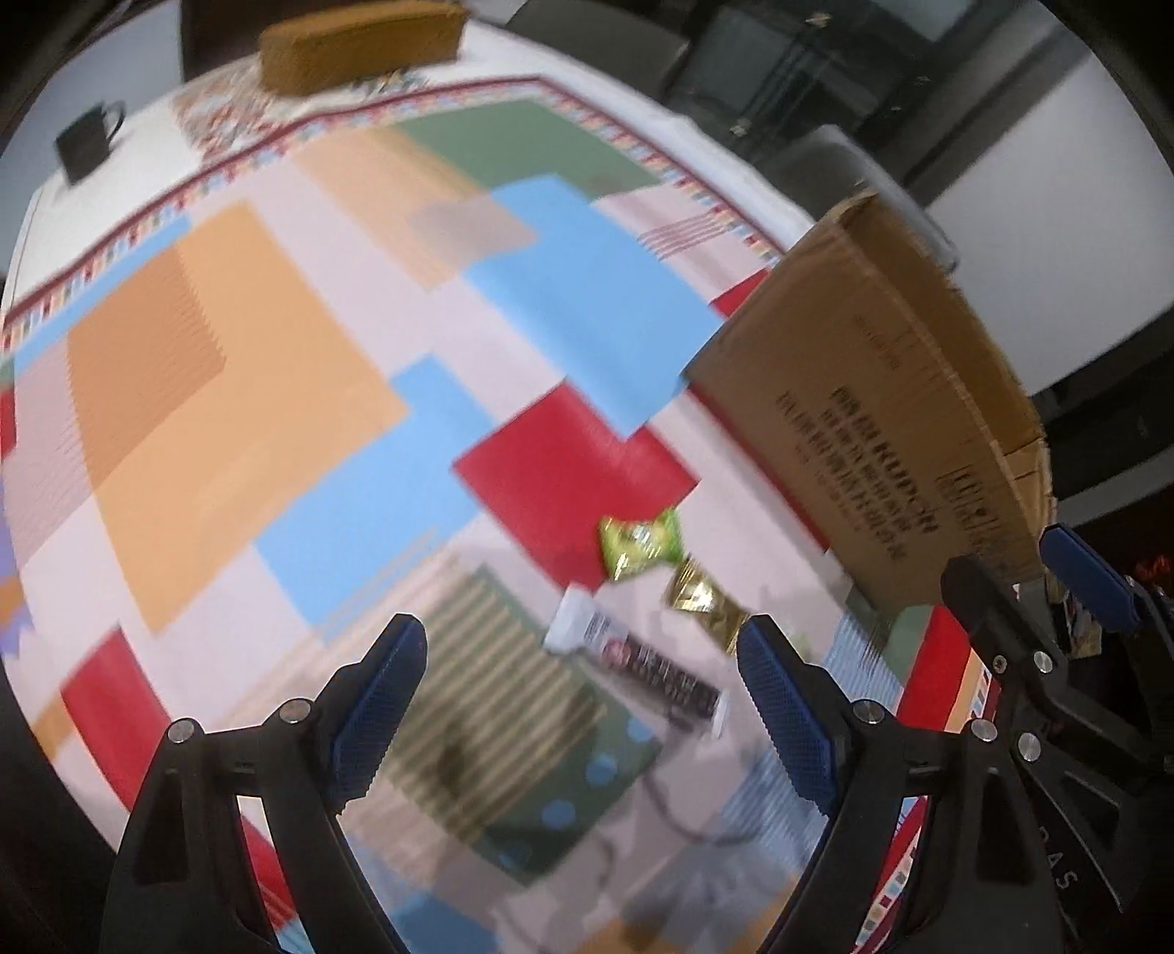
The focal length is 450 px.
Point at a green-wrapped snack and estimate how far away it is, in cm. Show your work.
Location: (633, 544)
Edge pixels: (601, 551), (681, 536)
Span in the image = sqrt((681 - 601)**2 + (551 - 536)**2) = 81 px
Real span ~ 4.3 cm
Depth = focal length * real span / span in the image = 450 * 4.3 / 81 = 23.9 cm
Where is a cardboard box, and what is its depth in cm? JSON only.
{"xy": [858, 376], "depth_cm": 19.0}
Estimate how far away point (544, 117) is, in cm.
36.8
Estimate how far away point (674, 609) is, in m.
0.234
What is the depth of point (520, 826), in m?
0.174
